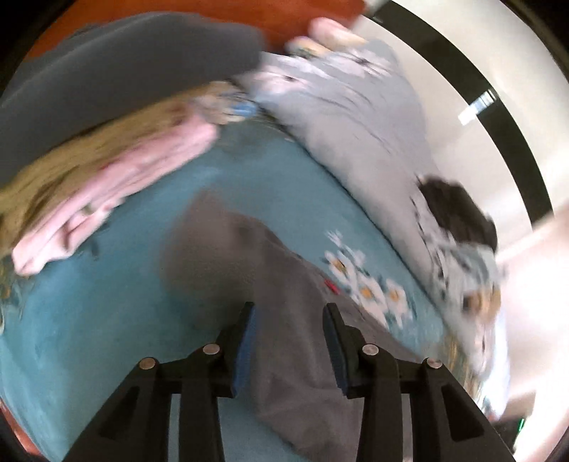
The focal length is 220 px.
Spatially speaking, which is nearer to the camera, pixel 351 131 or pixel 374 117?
pixel 351 131

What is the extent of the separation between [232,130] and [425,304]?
527mm

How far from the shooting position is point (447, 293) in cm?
38.8

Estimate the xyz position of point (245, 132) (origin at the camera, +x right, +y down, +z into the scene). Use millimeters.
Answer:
(-77, -210, 361)

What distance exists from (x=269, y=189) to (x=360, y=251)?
18.5 cm

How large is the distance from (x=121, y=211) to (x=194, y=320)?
14.8 centimetres

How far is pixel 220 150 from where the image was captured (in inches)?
12.23

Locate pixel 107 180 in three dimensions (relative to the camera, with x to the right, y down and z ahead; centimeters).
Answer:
(-18.0, -6.5, 15.6)

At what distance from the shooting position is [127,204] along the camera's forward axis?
7.83 inches

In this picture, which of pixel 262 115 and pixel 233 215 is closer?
pixel 233 215

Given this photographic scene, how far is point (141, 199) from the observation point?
211mm

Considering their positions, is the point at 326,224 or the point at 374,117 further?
the point at 374,117

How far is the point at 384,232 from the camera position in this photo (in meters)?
0.419

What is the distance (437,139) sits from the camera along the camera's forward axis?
47.42 inches

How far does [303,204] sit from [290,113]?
219mm

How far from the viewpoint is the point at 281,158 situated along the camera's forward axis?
0.371 meters

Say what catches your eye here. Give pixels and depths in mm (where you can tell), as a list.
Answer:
- pale blue floral duvet (356, 117): 542 mm
- folded pink garment (117, 199): 182 mm
- large dark grey cloth (124, 70)
- teal floral blanket (124, 302): 159 mm
- grey garment (284, 320)

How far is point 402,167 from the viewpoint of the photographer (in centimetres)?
59.1
